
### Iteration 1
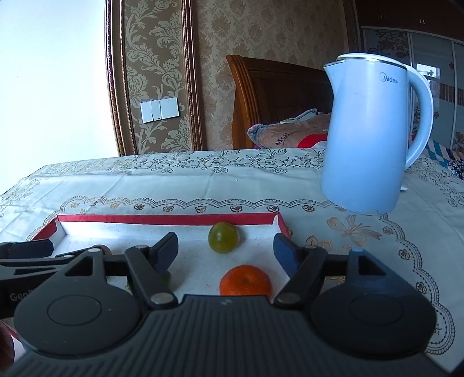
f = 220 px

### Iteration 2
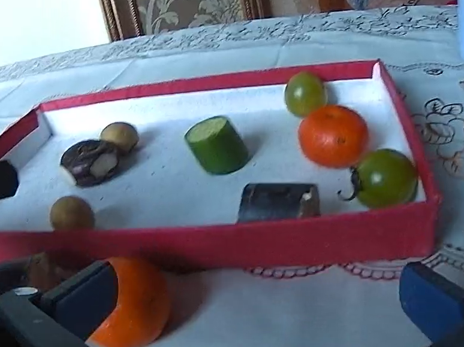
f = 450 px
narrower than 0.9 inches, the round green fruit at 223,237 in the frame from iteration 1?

no

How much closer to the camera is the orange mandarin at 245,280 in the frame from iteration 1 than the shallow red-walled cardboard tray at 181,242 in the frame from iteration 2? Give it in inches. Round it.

2 inches

